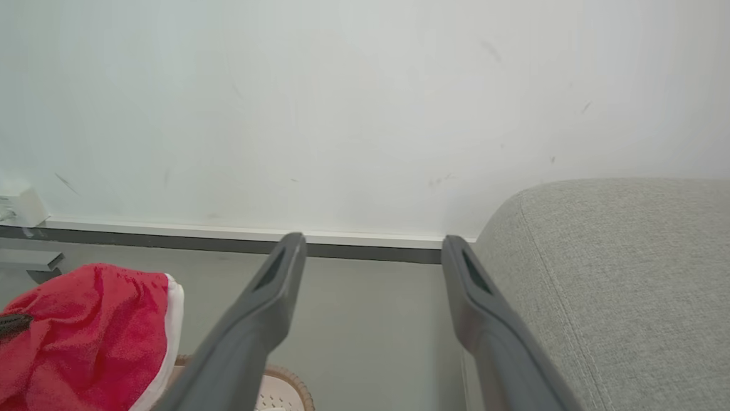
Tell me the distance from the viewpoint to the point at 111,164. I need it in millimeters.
755 millimetres
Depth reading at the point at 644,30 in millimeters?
483 millimetres
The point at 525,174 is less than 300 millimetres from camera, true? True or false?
False
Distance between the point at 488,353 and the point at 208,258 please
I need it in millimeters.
849 millimetres
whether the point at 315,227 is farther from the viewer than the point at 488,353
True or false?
True
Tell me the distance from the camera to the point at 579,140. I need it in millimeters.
580 millimetres
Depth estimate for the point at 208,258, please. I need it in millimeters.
817 millimetres
